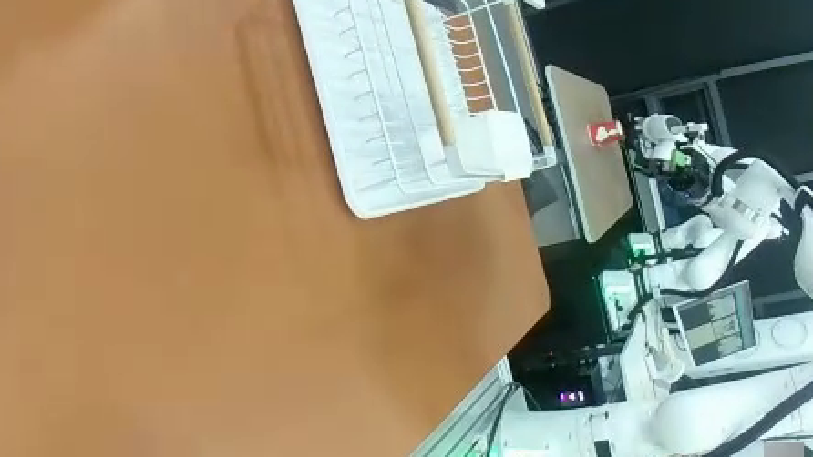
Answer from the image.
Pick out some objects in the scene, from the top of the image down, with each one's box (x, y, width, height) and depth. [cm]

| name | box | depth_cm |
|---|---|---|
| wooden board | [545, 66, 88, 176] | 237.2 |
| red object | [587, 120, 36, 27] | 240.4 |

